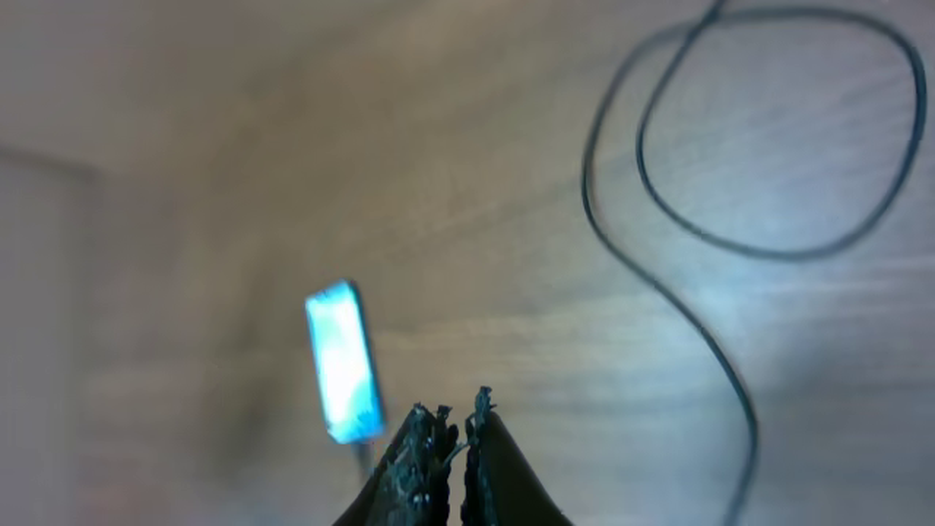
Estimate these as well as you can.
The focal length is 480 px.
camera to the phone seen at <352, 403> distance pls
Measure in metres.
0.500 metres

